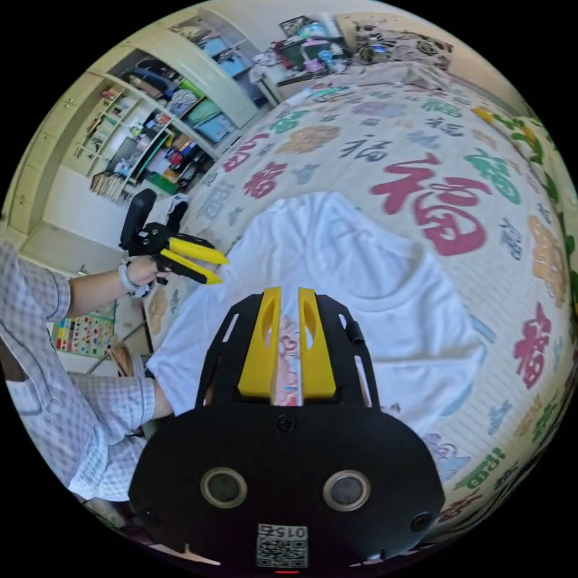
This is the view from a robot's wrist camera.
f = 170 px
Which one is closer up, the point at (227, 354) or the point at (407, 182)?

The point at (227, 354)

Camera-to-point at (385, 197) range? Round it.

22 cm

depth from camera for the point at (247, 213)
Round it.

36 cm

